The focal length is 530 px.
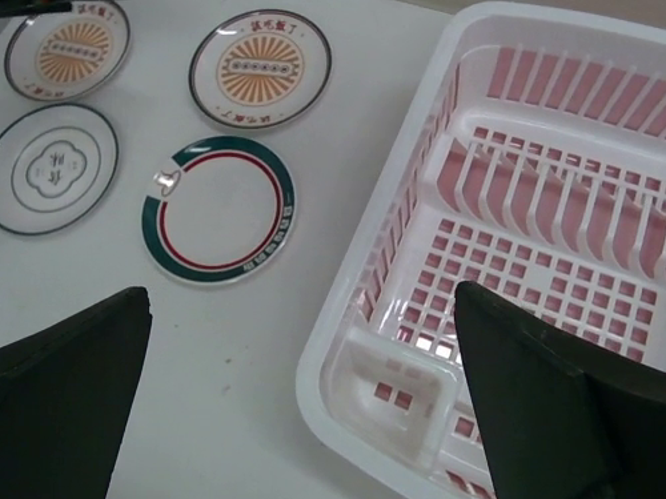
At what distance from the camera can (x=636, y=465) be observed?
0.215ft

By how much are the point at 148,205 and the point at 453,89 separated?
0.36 meters

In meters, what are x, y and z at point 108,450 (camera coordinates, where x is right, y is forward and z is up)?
(-0.051, 0.119, -0.046)

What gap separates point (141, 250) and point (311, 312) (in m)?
0.21

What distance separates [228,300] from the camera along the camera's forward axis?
0.56 meters

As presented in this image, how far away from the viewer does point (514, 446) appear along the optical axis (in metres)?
0.11

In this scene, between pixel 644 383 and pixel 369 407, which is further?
pixel 369 407

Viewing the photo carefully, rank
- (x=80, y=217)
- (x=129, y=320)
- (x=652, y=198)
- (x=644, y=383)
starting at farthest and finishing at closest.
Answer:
(x=80, y=217), (x=652, y=198), (x=129, y=320), (x=644, y=383)

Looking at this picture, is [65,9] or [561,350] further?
[65,9]

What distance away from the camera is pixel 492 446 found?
0.12m

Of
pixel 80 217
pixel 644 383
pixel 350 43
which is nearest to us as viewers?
pixel 644 383

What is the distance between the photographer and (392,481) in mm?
349

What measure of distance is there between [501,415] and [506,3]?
17.76 inches

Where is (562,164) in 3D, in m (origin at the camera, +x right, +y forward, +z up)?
(0.241, 0.552, 0.090)

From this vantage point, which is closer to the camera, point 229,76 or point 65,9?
point 65,9

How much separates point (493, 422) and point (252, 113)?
0.57 m

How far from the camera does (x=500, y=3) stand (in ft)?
1.53

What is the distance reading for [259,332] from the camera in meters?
0.55

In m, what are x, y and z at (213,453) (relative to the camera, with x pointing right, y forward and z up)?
(-0.115, 0.512, -0.196)

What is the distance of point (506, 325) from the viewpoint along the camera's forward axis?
109 millimetres

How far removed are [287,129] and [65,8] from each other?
263mm

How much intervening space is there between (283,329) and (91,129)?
1.166 ft

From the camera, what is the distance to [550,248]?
1.716 feet
